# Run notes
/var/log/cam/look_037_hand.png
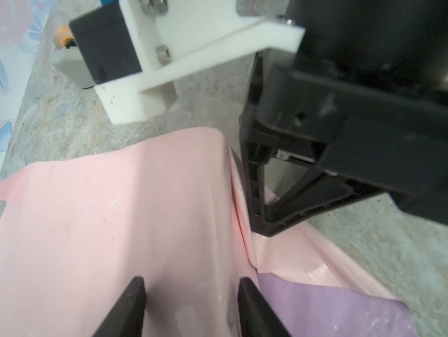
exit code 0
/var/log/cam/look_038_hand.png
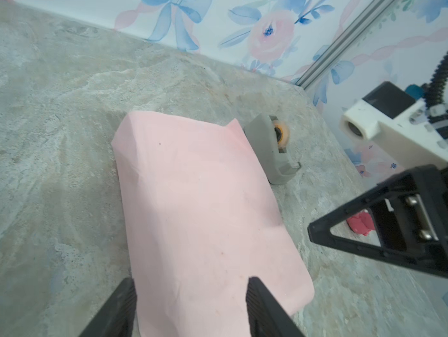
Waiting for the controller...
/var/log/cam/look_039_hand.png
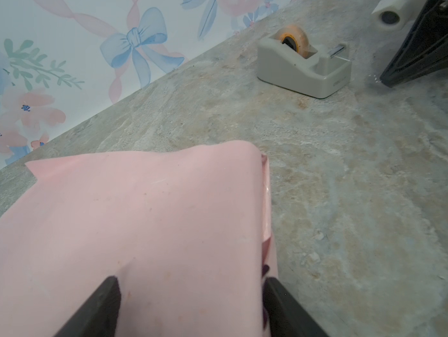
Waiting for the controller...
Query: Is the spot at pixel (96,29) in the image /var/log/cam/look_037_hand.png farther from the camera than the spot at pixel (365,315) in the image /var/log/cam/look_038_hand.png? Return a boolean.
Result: false
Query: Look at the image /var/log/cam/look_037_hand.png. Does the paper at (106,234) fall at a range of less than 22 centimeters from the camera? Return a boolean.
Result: true
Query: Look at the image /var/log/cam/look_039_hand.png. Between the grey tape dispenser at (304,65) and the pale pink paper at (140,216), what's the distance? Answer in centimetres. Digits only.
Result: 26.3
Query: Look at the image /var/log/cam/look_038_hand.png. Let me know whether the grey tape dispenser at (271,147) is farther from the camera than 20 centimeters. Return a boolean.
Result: true
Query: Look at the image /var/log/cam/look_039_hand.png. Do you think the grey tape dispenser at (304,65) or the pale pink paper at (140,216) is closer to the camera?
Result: pale pink paper
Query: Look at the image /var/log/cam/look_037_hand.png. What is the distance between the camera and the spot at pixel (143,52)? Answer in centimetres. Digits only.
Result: 7.9
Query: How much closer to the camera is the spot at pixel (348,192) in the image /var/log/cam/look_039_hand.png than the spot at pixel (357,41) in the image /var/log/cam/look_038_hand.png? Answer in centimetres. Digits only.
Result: 48.1
